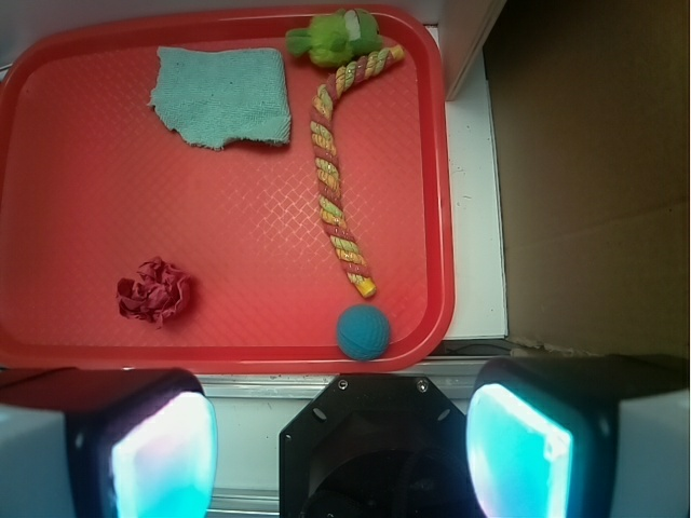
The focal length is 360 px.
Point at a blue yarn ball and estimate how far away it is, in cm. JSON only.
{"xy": [363, 330], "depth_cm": 24.7}
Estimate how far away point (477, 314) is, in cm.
28.3
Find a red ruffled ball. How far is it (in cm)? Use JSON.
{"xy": [154, 291], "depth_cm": 26.3}
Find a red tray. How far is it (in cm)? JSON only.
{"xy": [66, 345], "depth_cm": 28.7}
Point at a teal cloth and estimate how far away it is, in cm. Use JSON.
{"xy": [224, 96], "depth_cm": 29.4}
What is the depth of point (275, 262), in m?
0.28
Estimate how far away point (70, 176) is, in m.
0.30
